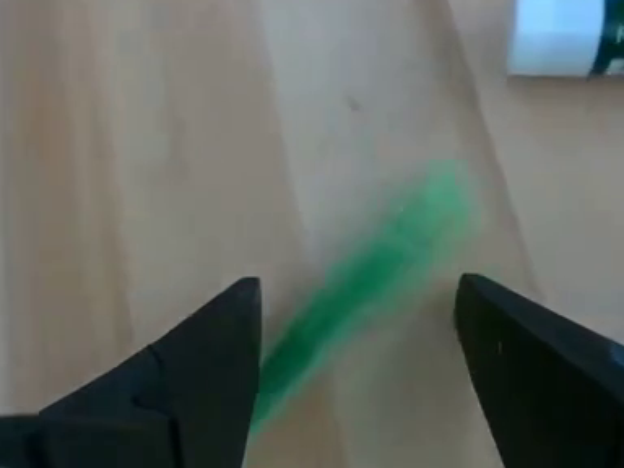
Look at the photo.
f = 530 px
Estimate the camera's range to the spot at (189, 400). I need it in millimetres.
approx. 63 millimetres
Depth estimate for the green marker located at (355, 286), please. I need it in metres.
approx. 0.11 metres
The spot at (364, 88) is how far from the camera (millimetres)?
approx. 121 millimetres
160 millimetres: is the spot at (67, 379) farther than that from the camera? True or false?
false
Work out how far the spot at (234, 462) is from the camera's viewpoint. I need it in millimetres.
approx. 86 millimetres
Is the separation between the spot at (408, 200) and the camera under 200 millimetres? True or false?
true
